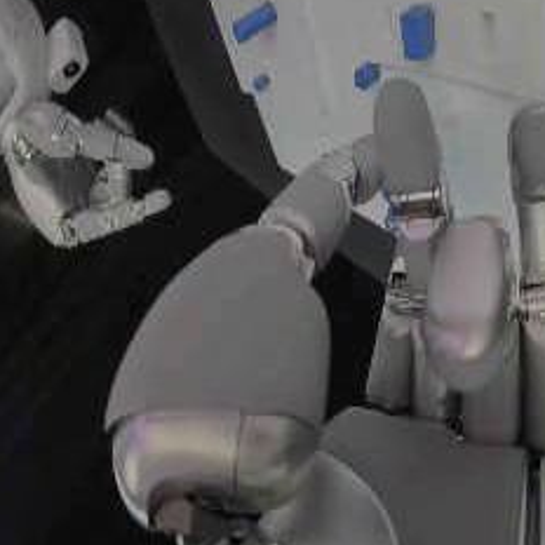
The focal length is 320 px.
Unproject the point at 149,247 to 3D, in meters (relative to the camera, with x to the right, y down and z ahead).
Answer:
(-0.539, -0.076, 1.362)

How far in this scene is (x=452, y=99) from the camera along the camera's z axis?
0.511 feet

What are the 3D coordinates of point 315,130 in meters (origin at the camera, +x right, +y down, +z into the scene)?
(0.040, -0.114, 0.303)

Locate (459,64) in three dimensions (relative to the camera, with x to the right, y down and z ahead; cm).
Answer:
(9.9, -9.2, 13.7)

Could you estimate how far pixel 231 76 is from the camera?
0.413 m

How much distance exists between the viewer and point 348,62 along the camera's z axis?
8.19 inches

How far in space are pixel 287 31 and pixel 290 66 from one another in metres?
0.032

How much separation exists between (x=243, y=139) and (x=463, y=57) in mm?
429

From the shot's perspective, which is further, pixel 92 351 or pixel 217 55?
pixel 92 351

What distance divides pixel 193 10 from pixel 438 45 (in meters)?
0.370

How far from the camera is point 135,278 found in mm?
1301

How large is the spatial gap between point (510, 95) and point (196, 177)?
1391 mm

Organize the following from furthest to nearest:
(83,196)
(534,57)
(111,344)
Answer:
(111,344), (83,196), (534,57)

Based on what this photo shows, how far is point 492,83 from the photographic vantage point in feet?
0.418

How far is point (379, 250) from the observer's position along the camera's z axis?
375mm

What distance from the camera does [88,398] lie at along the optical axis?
110.0cm

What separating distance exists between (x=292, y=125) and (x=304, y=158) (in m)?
0.040

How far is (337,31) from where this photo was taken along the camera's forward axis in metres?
0.198

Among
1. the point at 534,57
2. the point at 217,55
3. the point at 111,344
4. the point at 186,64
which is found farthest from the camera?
the point at 111,344

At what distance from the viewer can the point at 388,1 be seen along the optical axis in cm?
14.9

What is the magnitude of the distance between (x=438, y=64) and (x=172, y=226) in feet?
4.470

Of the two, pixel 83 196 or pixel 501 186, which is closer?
pixel 501 186
